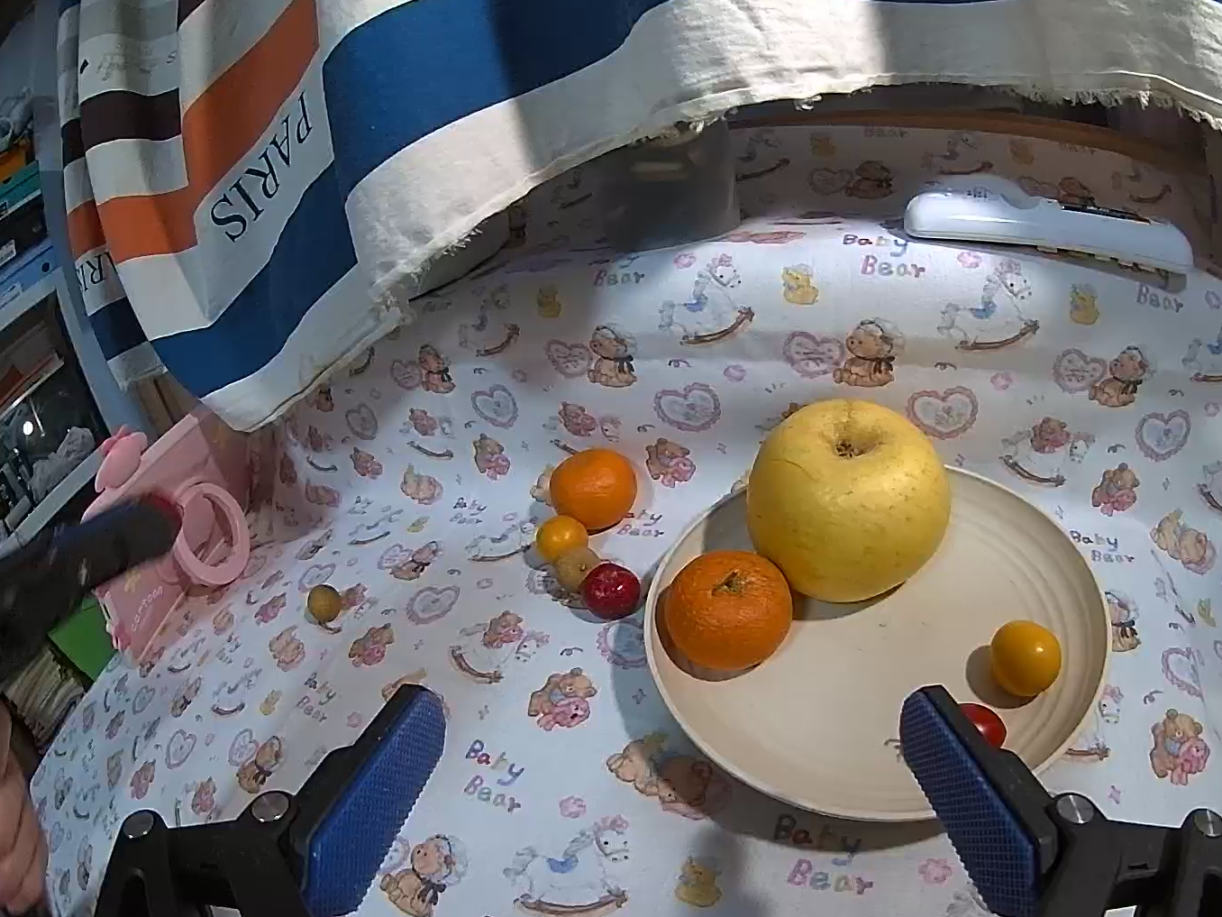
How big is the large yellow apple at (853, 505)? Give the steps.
Actual span: about 8.1 cm
Endpoints: (777, 426), (916, 570)
Span in the image = sqrt((916 - 777)^2 + (570 - 426)^2) = 200 px
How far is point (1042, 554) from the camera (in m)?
0.22
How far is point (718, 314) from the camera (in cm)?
24.7
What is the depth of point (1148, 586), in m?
0.20
